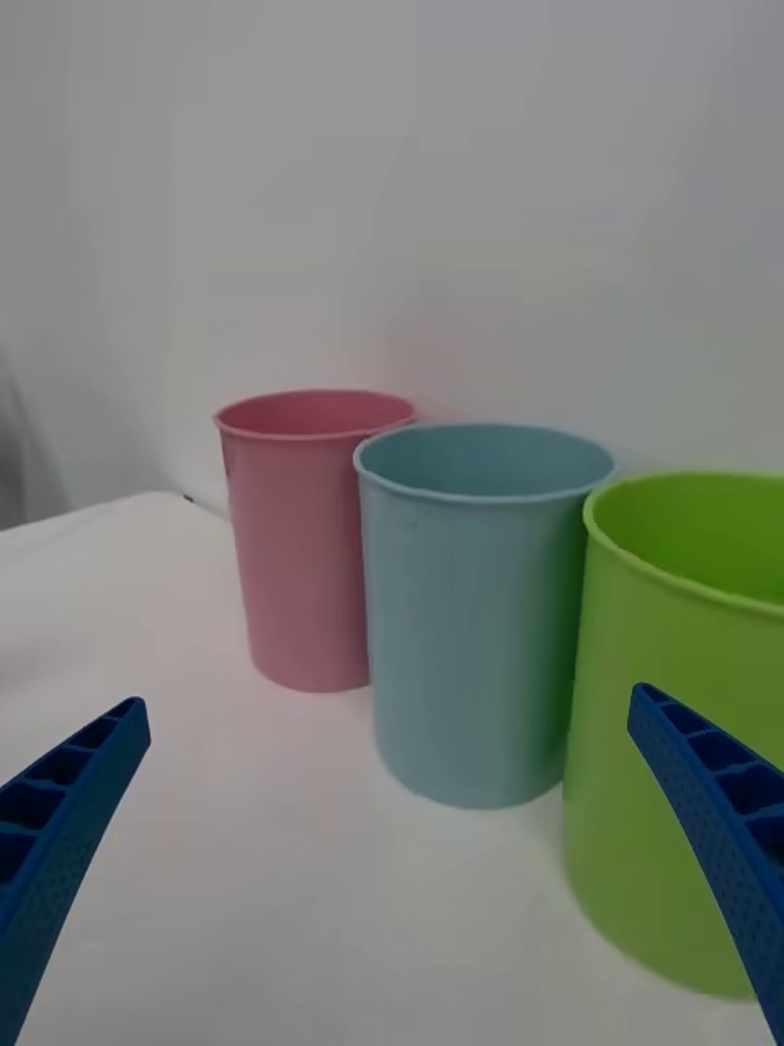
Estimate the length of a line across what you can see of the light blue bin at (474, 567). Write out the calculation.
Real size ≈ 26.6 cm
Edge pixels: (484, 424), (484, 808)
Apparent size = 808 - 424 = 384 px
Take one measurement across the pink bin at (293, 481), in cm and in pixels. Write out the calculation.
Real size ≈ 26.7 cm
Edge pixels: (315, 389), (315, 690)
Apparent size = 690 - 389 = 301 px
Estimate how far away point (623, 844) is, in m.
0.32
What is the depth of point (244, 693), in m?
0.54
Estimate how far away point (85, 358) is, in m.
1.09
